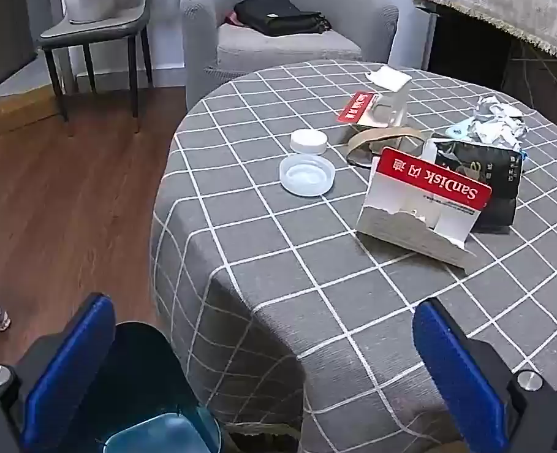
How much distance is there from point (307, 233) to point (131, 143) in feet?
4.104

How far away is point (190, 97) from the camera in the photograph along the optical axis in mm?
1184

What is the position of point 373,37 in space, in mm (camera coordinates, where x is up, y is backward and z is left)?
(604, -1081, -315)

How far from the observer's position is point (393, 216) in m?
0.206

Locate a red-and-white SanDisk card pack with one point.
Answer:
(424, 209)

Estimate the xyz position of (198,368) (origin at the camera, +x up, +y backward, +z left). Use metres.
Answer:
(-0.119, -0.293, 0.065)

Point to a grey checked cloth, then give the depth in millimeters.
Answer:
(387, 326), 184 millimeters

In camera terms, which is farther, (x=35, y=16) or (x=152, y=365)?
(x=35, y=16)

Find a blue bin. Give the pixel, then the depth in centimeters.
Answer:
(142, 436), 56.6 centimeters

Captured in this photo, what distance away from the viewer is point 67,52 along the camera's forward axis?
1537mm

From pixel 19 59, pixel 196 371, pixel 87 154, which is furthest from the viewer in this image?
pixel 19 59

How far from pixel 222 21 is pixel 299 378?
1.450m

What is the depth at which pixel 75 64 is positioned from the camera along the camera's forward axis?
5.182ft

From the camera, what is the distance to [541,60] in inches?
49.83

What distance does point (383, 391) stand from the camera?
0.162 m

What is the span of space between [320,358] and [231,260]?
76mm

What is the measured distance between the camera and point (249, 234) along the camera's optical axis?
23.0cm

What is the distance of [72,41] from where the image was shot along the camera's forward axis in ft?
3.576

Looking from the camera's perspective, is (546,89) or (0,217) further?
(546,89)

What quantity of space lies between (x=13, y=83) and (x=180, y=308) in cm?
249.4
